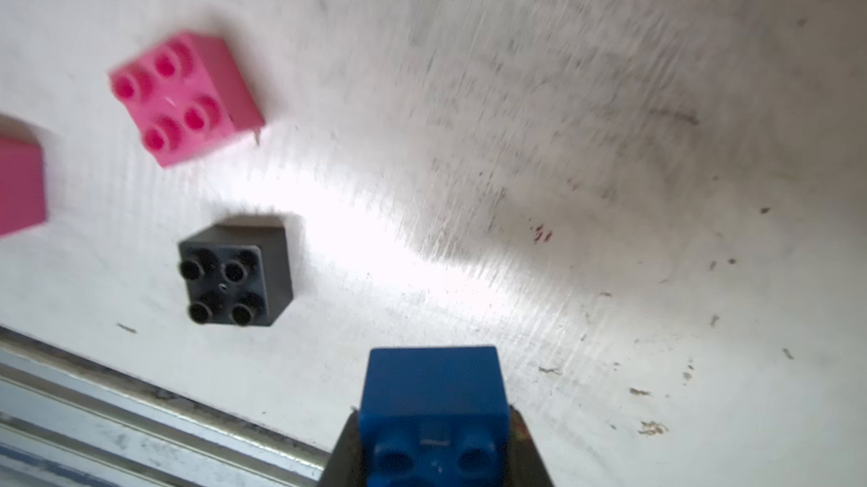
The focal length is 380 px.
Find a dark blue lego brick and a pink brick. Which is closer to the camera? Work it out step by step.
Dark blue lego brick: pixel (434, 401), depth: about 8.8 cm
Pink brick: pixel (180, 88), depth: about 12.2 cm
Depths: 8.8 < 12.2
Answer: dark blue lego brick
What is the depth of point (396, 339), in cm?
16.1
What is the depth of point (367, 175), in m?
0.142
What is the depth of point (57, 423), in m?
0.180
